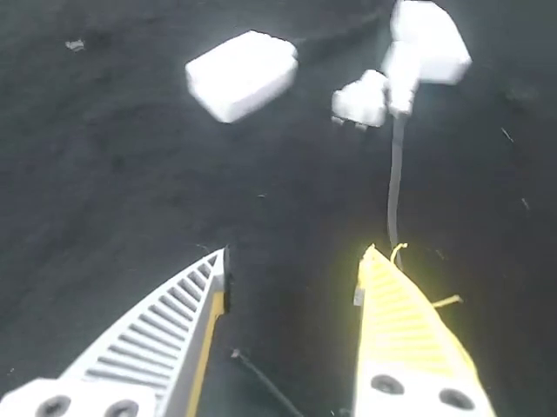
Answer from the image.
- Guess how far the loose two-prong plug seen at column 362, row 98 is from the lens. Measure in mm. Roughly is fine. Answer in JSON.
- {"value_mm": 220}
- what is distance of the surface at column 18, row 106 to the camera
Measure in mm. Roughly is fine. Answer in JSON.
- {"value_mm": 195}
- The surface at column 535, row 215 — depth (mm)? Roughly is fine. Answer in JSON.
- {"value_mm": 220}
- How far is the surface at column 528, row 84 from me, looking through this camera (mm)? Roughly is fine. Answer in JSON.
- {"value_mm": 269}
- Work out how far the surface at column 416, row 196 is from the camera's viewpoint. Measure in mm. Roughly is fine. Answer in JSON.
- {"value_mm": 212}
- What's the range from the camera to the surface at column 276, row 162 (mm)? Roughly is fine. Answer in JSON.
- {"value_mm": 204}
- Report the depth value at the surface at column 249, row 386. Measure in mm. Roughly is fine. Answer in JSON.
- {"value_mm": 156}
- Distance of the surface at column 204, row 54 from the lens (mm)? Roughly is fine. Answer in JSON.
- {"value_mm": 228}
